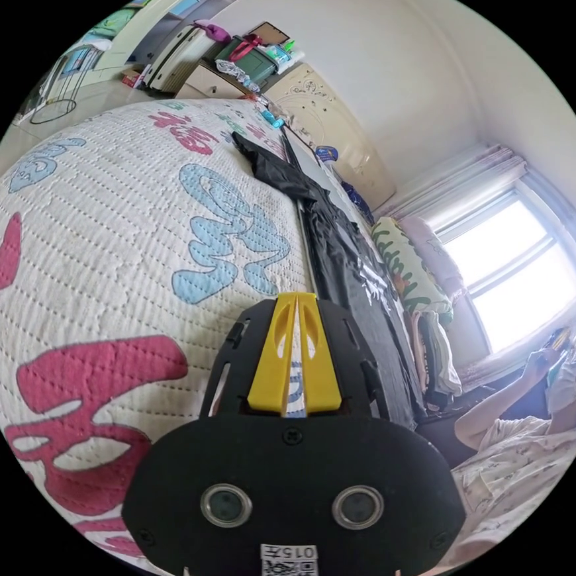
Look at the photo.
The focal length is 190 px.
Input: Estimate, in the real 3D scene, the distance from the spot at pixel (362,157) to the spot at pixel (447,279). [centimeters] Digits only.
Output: 158.2
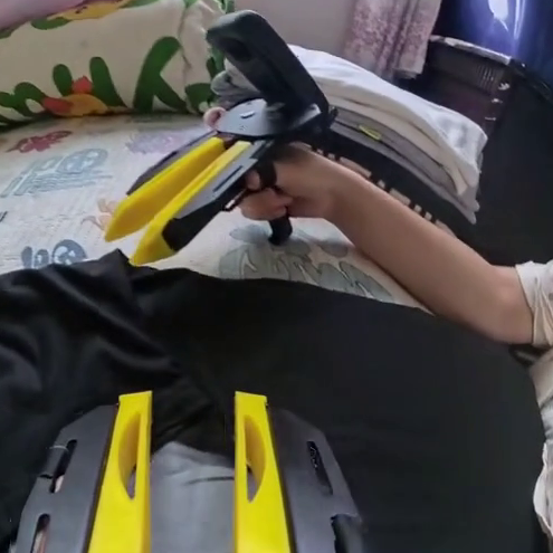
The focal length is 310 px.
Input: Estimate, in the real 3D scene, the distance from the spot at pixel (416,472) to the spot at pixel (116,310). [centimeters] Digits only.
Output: 23.1
